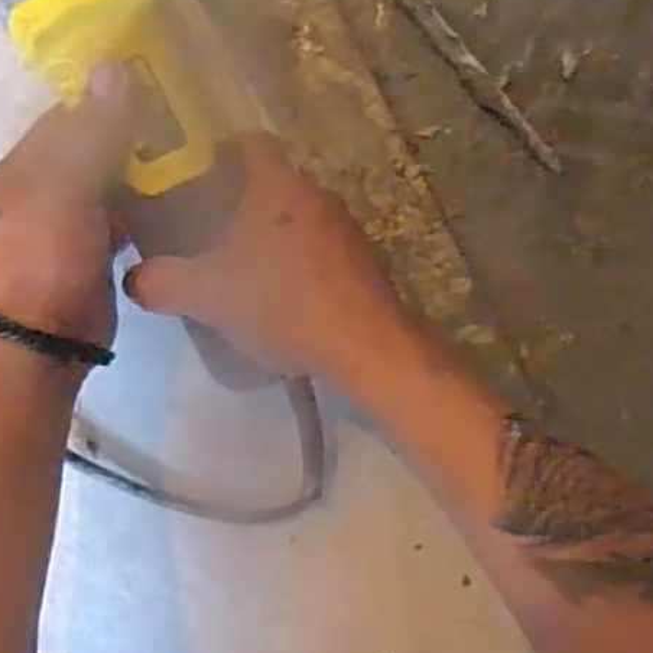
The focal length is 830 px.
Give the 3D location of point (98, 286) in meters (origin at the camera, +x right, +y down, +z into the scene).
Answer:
(-0.098, -0.018, 0.364)

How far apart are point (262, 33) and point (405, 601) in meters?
0.32

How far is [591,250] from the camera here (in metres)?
0.46

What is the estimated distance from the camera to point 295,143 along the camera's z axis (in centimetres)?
45.2

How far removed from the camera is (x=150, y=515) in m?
0.46

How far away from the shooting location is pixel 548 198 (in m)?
0.46

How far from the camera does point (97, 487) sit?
46.1 centimetres

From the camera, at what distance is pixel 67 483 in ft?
1.50

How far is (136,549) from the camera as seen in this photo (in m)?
0.47

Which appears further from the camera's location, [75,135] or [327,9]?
[327,9]

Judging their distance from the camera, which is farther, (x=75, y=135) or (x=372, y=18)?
(x=372, y=18)

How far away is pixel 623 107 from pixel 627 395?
0.529 ft

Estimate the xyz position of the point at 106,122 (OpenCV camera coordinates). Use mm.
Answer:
(-97, -92, 367)

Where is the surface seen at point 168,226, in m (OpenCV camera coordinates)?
(-0.071, -0.046, 0.377)

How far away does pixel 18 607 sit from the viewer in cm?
31.3

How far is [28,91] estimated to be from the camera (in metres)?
0.45

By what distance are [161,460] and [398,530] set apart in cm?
13.4

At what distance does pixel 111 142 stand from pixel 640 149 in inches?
11.26

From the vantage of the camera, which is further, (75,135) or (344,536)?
(344,536)

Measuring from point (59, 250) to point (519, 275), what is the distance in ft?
0.82

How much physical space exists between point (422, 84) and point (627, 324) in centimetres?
17.8
